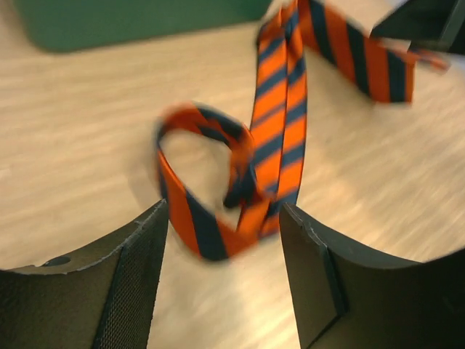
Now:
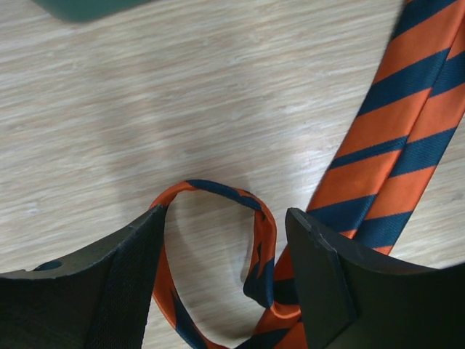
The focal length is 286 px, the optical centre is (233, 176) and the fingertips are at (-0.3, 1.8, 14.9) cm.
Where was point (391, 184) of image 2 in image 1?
[287, 131]
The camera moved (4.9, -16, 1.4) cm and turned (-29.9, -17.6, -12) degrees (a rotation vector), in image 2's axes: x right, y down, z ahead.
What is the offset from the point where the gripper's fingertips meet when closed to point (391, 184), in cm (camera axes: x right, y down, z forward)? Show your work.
In image 1: (287, 131)
Lens distortion: small
With the camera's turn undone = (287, 131) rotated by (29.9, 17.6, 12) degrees = (452, -45)
Parallax in y = -45 - 184 = -229 px
Pixels from centre = -45 - 176 = -221 px
Depth = (focal length * move down - pixels from centre * move ahead) / parallax = (286 * (-16) - (-221) * 1.4) / (-229) = (-4576 - (-309.4)) / (-229) = -4266.6 / (-229) = 18.6 cm
Right of the camera = (x - centre x) * depth / focal length = (391 - 233) * 18.6 / 286 = 10.3 cm
Down from the camera = (y - centre y) * depth / focal length = (184 - 176) * 18.6 / 286 = 0.5 cm
From the fingertips = (right, down, depth) - fingertips = (10.3, 0.5, 18.6) - (-0.3, 1.8, 14.9) = (10.6, -1.3, 3.7) cm
Between the fingers? no
